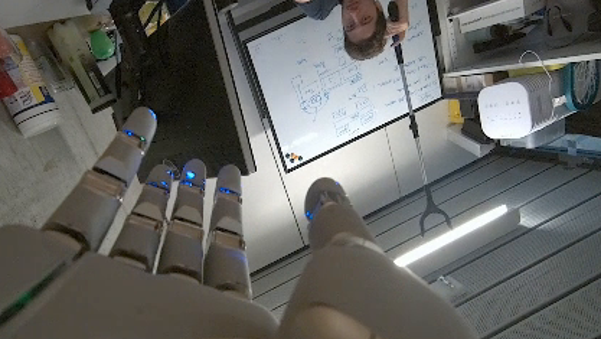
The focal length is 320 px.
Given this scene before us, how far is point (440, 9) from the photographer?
2.258m

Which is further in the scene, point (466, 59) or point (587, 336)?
point (466, 59)

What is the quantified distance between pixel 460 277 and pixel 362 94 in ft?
3.611

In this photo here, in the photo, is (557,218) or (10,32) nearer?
(10,32)

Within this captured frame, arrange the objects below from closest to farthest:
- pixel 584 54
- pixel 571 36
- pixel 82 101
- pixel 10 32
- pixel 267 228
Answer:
1. pixel 10 32
2. pixel 82 101
3. pixel 584 54
4. pixel 571 36
5. pixel 267 228

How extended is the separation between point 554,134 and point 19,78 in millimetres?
2591

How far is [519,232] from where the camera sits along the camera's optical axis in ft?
6.485

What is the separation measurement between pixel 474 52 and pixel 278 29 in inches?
53.14

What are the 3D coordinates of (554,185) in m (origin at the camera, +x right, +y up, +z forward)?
(1.509, -0.107, 2.266)

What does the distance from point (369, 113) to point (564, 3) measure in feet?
3.183

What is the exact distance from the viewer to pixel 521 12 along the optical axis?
198.7cm

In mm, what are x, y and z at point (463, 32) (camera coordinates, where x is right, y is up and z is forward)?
(997, 788, 2337)

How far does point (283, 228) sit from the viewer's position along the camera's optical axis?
2.393 m

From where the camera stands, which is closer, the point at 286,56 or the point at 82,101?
the point at 82,101

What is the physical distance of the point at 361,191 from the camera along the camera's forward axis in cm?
252.8

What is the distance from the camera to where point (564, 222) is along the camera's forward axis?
1.956 meters

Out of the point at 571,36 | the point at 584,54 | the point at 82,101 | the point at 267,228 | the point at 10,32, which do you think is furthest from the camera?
the point at 267,228

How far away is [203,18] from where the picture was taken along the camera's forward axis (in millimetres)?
673

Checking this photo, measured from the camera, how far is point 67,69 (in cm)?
82.3

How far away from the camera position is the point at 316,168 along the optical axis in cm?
237.1

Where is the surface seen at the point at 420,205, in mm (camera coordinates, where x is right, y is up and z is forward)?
(839, -254, 2501)

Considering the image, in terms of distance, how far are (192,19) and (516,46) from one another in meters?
2.080

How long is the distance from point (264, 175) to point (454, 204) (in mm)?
1303
